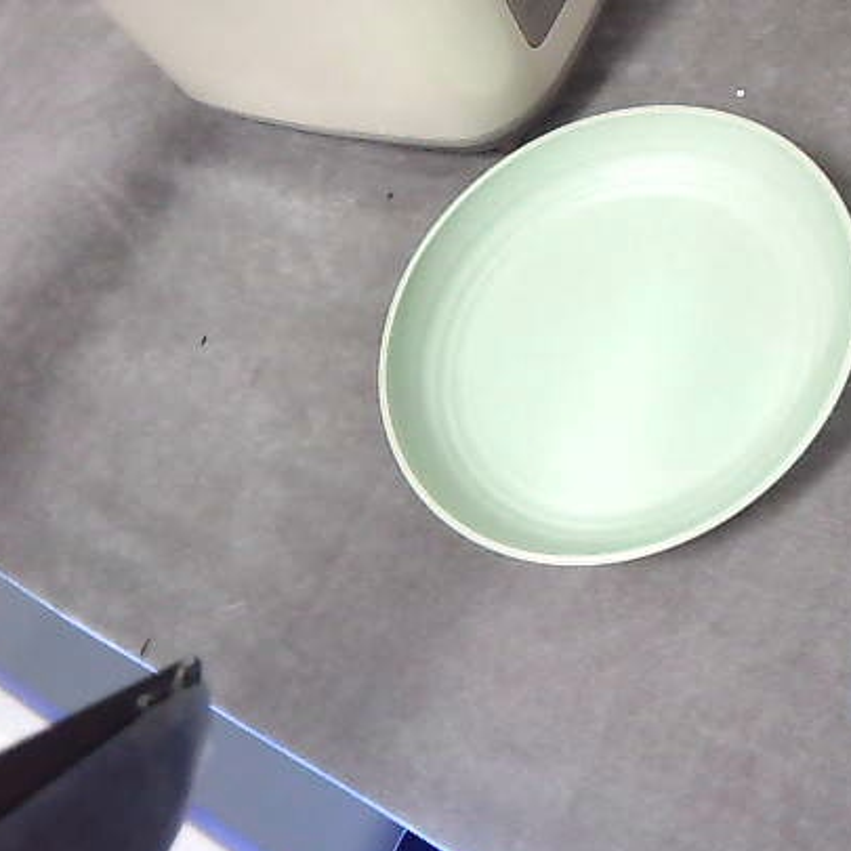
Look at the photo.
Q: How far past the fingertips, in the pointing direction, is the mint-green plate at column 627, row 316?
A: 0.274 m
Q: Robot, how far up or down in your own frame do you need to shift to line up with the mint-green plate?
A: Up by 0.003 m
